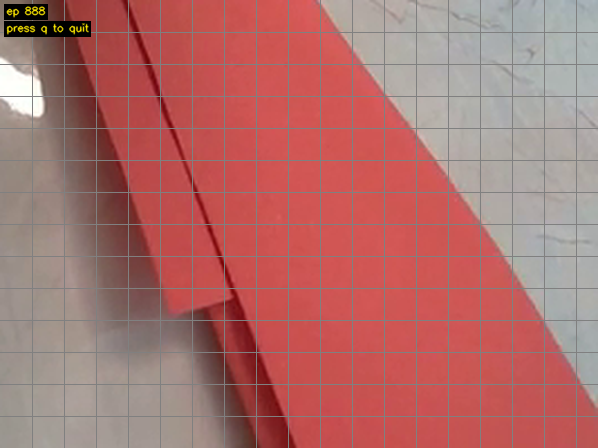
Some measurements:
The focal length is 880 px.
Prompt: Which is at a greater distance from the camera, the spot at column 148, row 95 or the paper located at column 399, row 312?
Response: paper located at column 399, row 312

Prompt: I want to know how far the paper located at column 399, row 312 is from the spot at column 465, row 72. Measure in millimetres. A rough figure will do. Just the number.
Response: 46

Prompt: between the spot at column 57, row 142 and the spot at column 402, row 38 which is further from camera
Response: spot at column 402, row 38

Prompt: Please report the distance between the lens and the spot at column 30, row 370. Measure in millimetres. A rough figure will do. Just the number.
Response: 63

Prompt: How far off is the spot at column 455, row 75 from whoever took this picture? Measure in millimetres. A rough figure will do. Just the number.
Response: 127

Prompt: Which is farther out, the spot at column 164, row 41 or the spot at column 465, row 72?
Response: spot at column 465, row 72

